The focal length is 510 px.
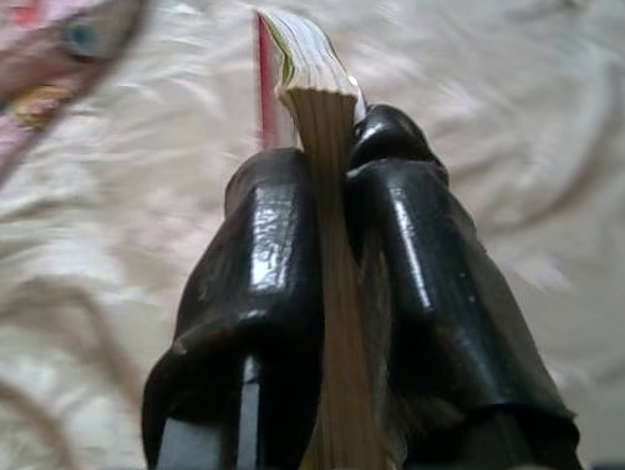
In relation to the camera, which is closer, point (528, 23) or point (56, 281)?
point (56, 281)

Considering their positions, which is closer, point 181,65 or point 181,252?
point 181,252

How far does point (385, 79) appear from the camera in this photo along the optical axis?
559 mm

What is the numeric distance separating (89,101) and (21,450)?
0.401 meters

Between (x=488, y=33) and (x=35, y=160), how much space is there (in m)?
0.541

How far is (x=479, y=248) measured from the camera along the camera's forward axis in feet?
0.241

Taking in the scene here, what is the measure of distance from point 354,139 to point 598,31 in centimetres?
60.3

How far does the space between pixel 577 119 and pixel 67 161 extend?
53.5 centimetres

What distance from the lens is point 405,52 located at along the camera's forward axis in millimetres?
580

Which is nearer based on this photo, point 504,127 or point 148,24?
point 504,127

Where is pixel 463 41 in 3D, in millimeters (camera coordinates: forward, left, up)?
(575, -177, 227)

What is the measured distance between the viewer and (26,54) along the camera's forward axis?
1.904 ft

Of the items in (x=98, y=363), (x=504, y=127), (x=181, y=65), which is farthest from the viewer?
(x=181, y=65)

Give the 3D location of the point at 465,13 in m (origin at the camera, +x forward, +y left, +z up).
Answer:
(0.604, -0.188, 0.274)

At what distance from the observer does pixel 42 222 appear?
49.7 centimetres

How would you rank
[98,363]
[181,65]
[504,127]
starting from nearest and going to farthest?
[98,363] → [504,127] → [181,65]

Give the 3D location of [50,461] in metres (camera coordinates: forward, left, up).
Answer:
(0.361, 0.188, -0.162)

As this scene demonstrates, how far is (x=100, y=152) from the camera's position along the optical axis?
548 millimetres

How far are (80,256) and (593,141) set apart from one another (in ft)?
1.626

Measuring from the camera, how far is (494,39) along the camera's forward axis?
1.868ft

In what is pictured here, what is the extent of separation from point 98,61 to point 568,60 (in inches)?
22.01

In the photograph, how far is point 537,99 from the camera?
1.667 ft

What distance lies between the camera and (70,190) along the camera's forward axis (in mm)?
519
